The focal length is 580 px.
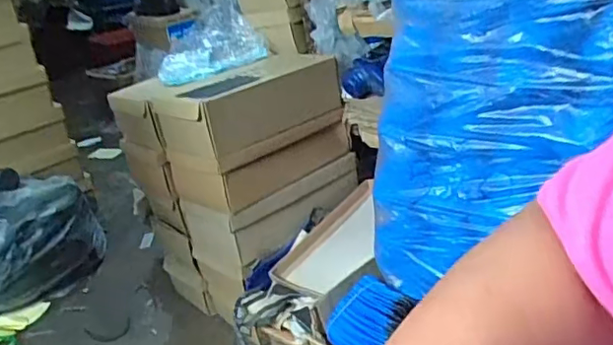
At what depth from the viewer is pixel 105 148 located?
7.502 feet

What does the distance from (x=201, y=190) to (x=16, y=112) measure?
0.781m

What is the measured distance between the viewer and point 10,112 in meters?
1.519

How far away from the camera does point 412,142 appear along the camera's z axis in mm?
791

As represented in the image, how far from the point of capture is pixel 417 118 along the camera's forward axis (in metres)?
0.761

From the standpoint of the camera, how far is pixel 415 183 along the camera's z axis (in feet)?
2.611

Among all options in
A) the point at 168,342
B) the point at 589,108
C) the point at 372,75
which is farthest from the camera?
the point at 168,342

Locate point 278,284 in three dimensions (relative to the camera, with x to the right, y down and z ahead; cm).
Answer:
(-5.0, 20.0, 103.9)

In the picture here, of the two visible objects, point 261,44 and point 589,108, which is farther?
point 261,44

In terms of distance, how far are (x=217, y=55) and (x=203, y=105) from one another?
34.6 centimetres

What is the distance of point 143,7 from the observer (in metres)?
2.274

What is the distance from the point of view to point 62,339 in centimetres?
124.6

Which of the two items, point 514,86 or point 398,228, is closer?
point 514,86

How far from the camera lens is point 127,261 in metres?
1.540

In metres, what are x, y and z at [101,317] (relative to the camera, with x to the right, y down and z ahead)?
(-0.458, 0.324, 1.297)

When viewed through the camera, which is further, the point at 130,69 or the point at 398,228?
the point at 130,69

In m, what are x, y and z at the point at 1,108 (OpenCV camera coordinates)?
(-0.790, -0.165, 1.507)

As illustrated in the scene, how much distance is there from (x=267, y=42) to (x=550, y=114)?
2.405ft

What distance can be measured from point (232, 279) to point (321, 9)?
21.19 inches

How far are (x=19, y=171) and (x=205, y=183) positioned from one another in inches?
33.56

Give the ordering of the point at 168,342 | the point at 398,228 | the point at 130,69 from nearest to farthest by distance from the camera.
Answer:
the point at 398,228 < the point at 168,342 < the point at 130,69

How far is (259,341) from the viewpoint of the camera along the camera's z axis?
1134mm

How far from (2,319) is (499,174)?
1.157 metres
